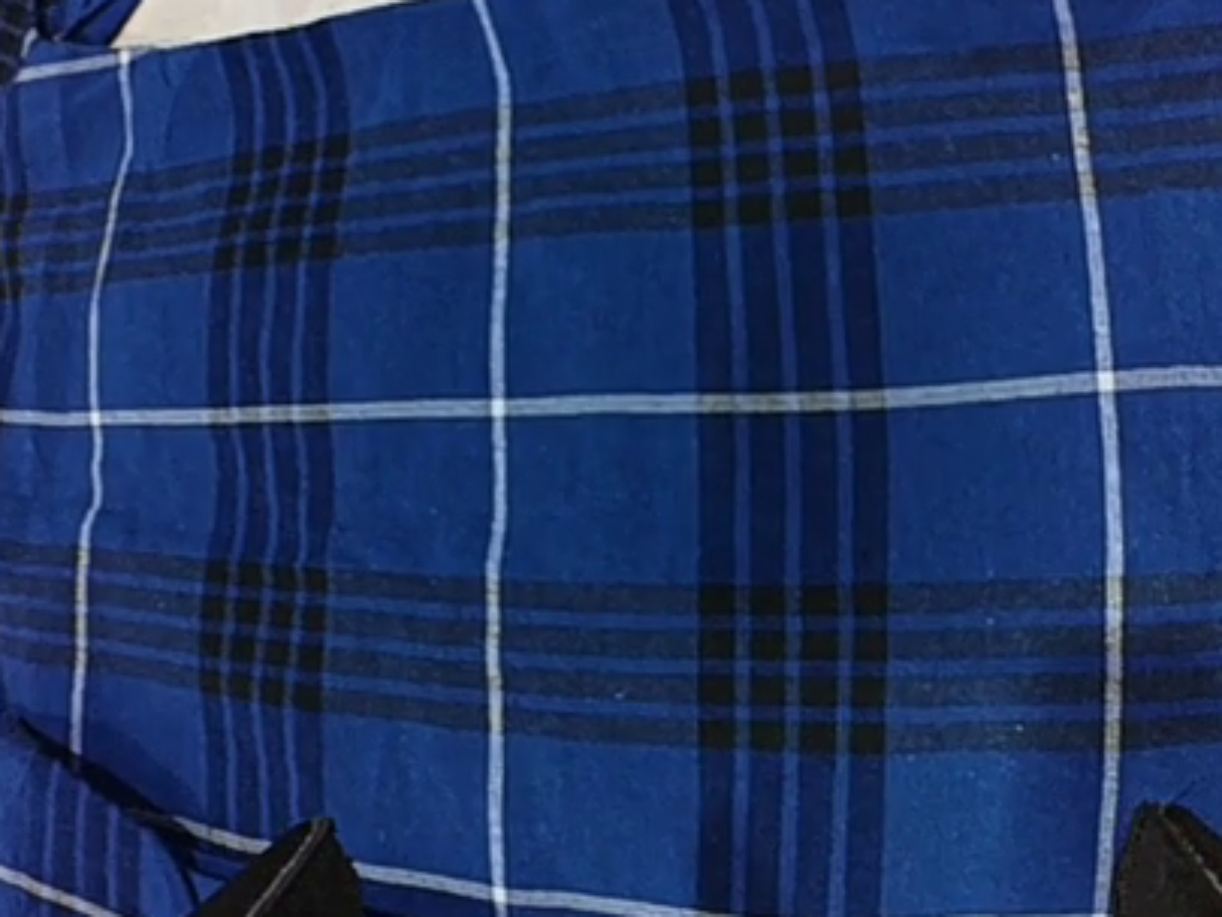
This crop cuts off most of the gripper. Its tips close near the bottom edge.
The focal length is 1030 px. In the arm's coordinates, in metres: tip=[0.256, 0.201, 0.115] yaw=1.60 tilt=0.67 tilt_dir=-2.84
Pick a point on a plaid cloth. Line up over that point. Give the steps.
Plaid cloth: pixel (710, 450)
Where the gripper would land: (847, 732)
Gap right in the picture ≈ -0.025 m
Gap up in the picture ≈ 0.056 m
Picture right, in the arm's axes = (cos(yaw), sin(yaw)) = (cos(1.60), sin(1.60)) = (-0.029, 1.000)
Picture up, in the arm's axes = (-sin(yaw), cos(yaw)) = (-1.000, -0.029)
Move = gap right × picture right + gap up × picture up = -0.025 × (-0.029, 1.000) + 0.056 × (-1.000, -0.029) = (-0.055, -0.027) m
Goal = tip + move = (0.256, 0.201) + (-0.055, -0.027) = (0.201, 0.174) m
Distance to move = √((-0.055)² + (-0.027)²) = 0.061 m
Lined up before moving (within 0.02 m)? 0.061 ≥ 0.02, so no
